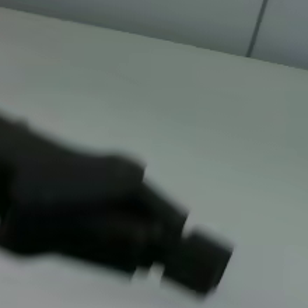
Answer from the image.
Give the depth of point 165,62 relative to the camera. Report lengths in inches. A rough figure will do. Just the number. 28
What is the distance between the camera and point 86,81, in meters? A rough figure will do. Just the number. 0.66
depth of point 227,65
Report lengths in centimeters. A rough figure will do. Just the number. 73
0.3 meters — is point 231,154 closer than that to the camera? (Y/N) N.
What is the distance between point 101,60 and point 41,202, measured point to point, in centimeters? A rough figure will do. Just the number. 39
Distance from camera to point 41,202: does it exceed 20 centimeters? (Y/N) Y.
